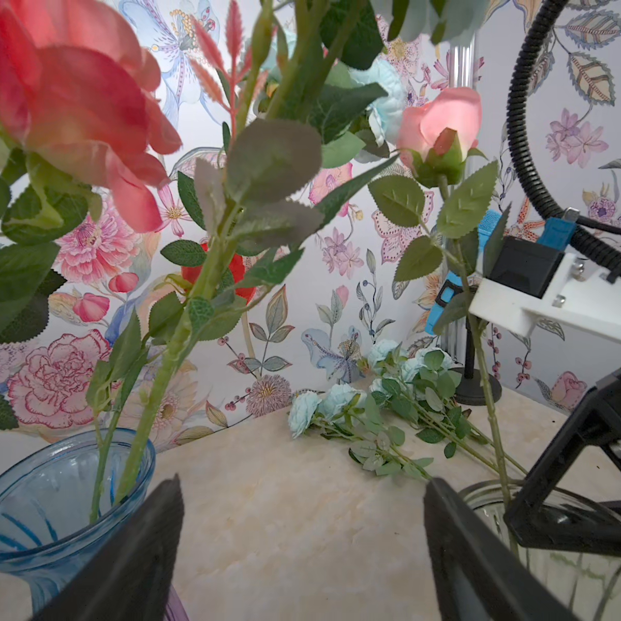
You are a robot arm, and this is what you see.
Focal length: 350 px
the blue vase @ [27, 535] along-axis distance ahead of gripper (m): 0.067
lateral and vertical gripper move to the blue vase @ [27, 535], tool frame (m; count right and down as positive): -0.169, 0.127
